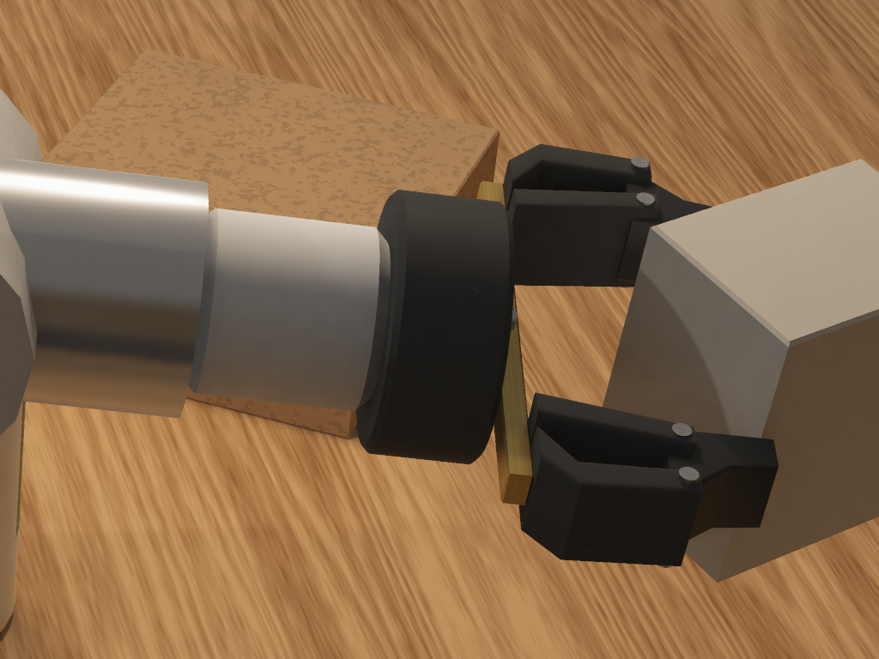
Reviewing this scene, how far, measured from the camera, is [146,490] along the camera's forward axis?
1.14 m

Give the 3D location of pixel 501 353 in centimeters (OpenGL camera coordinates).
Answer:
(1.4, -0.5, -77.0)

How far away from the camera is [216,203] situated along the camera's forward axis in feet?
4.02

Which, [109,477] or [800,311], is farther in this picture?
[109,477]

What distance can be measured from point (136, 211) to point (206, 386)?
0.04m

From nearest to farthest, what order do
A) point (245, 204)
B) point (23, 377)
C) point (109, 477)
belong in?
point (23, 377)
point (109, 477)
point (245, 204)

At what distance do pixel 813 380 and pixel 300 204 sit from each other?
1.577 feet

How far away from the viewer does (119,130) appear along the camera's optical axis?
1265 millimetres

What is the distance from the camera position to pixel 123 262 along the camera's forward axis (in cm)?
76.2

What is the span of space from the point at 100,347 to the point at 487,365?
85 mm

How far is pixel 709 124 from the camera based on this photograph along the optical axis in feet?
4.62

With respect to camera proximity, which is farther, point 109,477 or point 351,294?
point 109,477

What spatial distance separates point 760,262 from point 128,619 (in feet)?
1.16

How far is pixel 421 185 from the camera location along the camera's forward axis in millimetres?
1253

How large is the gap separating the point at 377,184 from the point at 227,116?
7.1 cm

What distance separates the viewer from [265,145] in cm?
126.7

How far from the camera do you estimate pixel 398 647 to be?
1075 mm

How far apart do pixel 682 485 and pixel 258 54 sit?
0.70 m

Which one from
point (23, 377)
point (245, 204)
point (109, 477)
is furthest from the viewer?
point (245, 204)

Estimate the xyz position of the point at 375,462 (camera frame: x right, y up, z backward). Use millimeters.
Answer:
(-21, -45, -1165)

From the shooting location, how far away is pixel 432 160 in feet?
4.17

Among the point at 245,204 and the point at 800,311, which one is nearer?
the point at 800,311

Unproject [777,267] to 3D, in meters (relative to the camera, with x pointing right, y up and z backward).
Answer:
(0.076, 0.014, -0.779)
